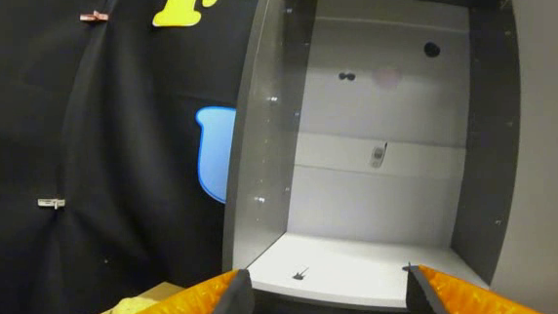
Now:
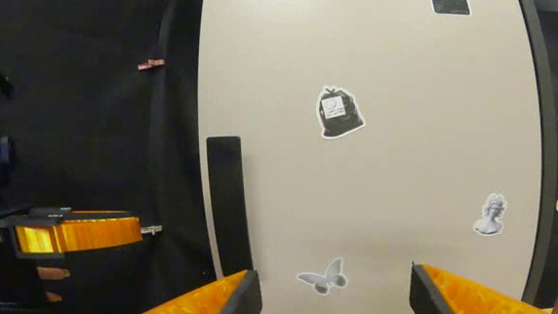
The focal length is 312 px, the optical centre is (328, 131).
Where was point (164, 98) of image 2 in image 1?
[97, 56]
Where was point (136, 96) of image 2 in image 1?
[70, 47]
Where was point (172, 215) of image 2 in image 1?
[78, 189]
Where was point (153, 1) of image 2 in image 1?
out of view
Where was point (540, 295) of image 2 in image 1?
hidden
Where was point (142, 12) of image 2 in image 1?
out of view
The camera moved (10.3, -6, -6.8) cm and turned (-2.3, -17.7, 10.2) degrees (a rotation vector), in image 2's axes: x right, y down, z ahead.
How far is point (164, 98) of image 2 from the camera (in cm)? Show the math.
Same point in image 1: (97, 56)
Lens distortion: too large to triangulate
Estimated depth ≈ 114.4 cm
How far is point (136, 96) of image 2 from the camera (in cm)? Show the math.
Same point in image 1: (70, 47)
Lens distortion: too large to triangulate
Estimated depth ≈ 106.5 cm
